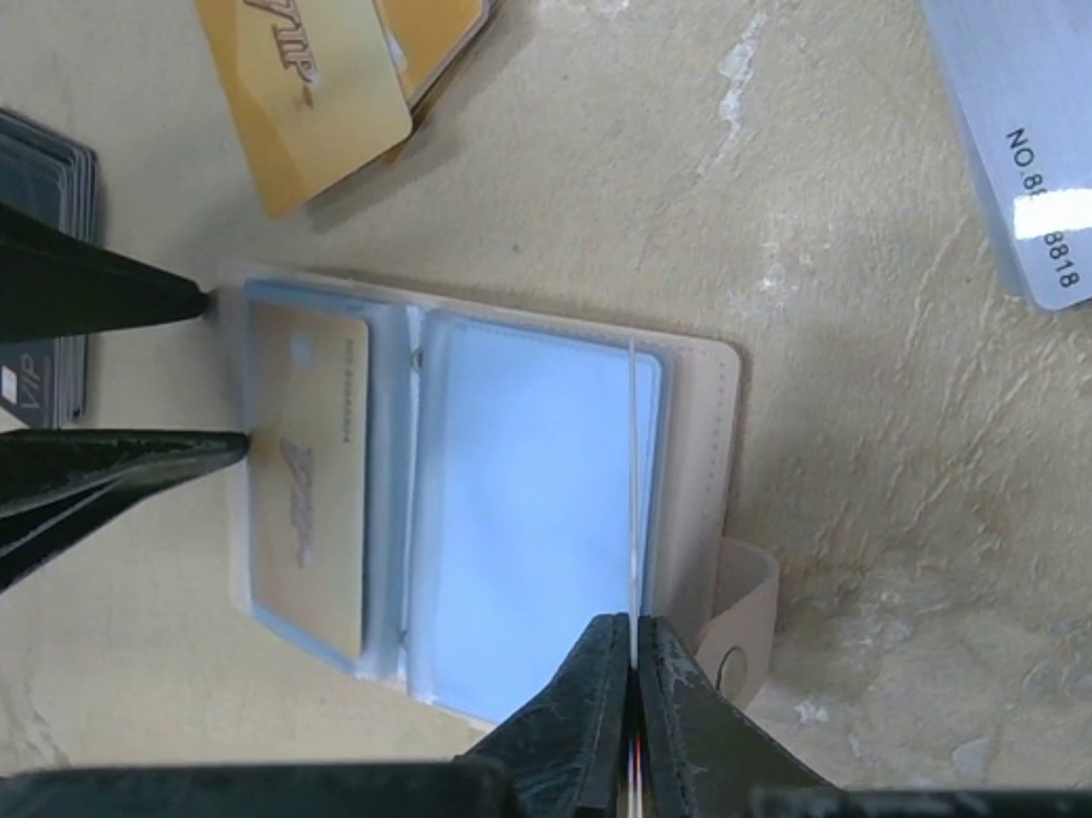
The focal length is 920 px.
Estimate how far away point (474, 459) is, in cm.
20.9
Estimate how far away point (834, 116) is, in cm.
16.4
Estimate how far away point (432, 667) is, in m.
0.23
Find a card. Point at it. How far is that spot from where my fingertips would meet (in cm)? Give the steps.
Where the fingertips would meet: at (636, 645), depth ≈ 14.8 cm
Card: at (306, 343), depth ≈ 22.8 cm
Ahead = object depth - fingertip depth = 22.8 - 14.8 = 8.0 cm
Right of the fingertips ≈ -8.4 cm
Down from the fingertips ≈ -6.1 cm
Total distance = √(ahead² + right² + down²) = √(8.0² + (-8.4)² + (-6.1)²) = 13.1 cm
